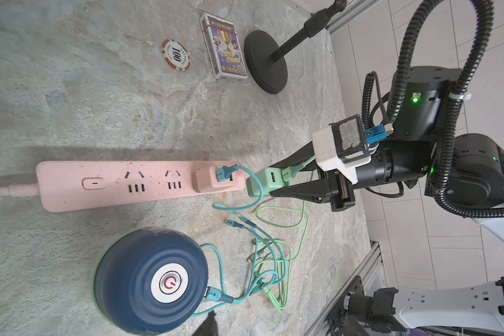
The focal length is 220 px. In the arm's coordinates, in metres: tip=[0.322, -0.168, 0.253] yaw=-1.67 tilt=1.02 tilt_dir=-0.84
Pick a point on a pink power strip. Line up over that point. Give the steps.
Pink power strip: at (76, 185)
Spot straight below the gripper: (168, 290)
Error right in the image ≈ -0.061 m
Error up in the image ≈ 0.086 m
Image right, in the arm's axes = (cos(yaw), sin(yaw)) = (cos(-1.67), sin(-1.67)) = (-0.099, -0.995)
Image up, in the arm's axes = (-sin(yaw), cos(yaw)) = (0.995, -0.099)
Move = error right · image right + error up · image up = -0.061 · (-0.099, -0.995) + 0.086 · (0.995, -0.099) = (0.092, 0.052) m
Goal = tip + move = (0.322, -0.168) + (0.092, 0.052) = (0.414, -0.116) m
Distance to move = √(0.092² + 0.052²) = 0.106 m
Already lined up (within 0.02 m)? 0.106 ≥ 0.02, so no
